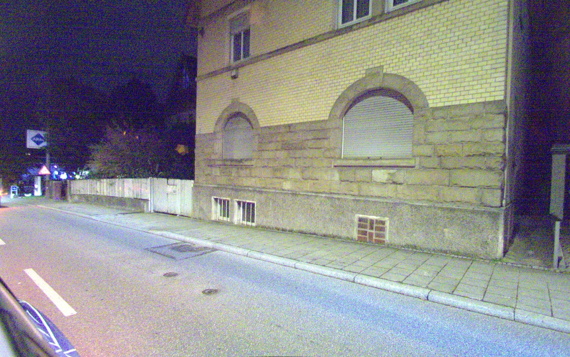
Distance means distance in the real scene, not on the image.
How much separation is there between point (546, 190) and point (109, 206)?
67.8 feet

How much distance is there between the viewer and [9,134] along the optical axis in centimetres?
3689

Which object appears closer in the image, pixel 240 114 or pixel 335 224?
pixel 335 224

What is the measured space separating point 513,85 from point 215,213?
857 centimetres

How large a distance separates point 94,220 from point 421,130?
1189 cm

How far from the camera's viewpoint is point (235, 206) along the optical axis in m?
9.39

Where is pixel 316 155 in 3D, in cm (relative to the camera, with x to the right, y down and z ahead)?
(90, -53, 740)

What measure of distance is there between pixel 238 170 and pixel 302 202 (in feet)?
8.90

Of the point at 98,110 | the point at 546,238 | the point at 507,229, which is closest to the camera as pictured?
the point at 507,229

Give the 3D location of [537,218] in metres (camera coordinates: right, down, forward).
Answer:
(7.51, 1.17, 8.68)

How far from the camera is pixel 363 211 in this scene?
6.47m

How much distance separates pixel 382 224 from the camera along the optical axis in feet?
20.3

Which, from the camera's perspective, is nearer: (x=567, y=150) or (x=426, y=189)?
(x=426, y=189)

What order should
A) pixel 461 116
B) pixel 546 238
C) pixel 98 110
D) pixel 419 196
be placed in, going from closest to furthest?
1. pixel 461 116
2. pixel 419 196
3. pixel 546 238
4. pixel 98 110

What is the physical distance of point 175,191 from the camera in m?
12.0

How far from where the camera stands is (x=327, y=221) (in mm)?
7098

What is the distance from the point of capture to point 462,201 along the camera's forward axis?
5.30 m

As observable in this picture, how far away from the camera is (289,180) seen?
7.94 meters

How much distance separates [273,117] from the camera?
8384mm

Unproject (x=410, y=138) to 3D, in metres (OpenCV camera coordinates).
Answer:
(2.68, -0.78, 6.12)

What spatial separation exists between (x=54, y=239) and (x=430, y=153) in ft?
30.3

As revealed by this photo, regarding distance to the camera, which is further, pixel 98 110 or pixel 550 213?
pixel 98 110

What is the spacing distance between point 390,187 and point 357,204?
32.0 inches
